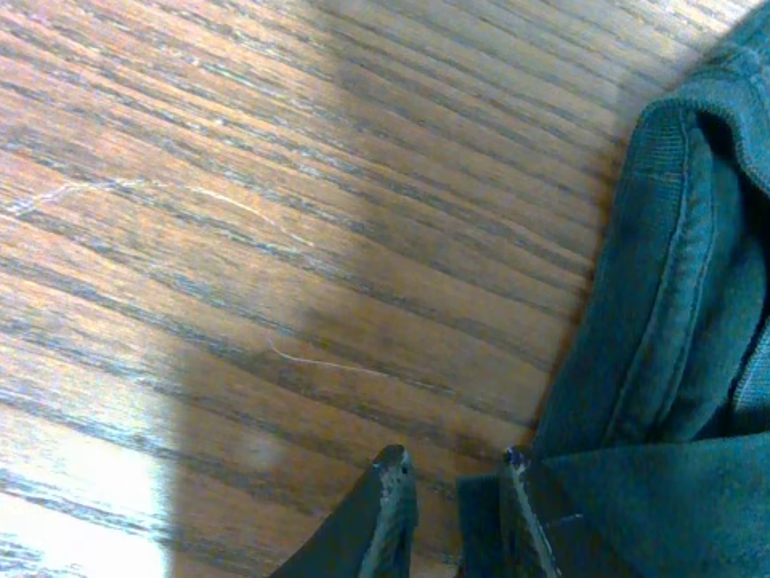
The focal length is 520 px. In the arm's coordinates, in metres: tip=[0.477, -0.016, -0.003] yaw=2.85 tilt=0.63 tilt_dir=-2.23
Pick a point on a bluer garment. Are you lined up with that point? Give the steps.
Bluer garment: pixel (753, 440)
Going straight down, the gripper lands at: (448, 468)
Offset right in the picture ~ 0.060 m
Offset up in the picture ~ 0.005 m
Picture right, in the arm's axes = (cos(yaw), sin(yaw)) = (cos(2.85), sin(2.85)) = (-0.958, 0.287)
Picture up, in the arm's axes = (-sin(yaw), cos(yaw)) = (-0.287, -0.958)
Move = offset right * picture right + offset up * picture up = 0.060 * (-0.958, 0.287) + 0.005 * (-0.287, -0.958) = (-0.059, 0.012) m
Target = tip + move = (0.477, -0.016) + (-0.059, 0.012) = (0.418, -0.004) m
Length of the move = sqrt((-0.059)**2 + 0.012**2) = 0.060 m
Lined up (within 0.02 m)? 0.060 >= 0.02, so no
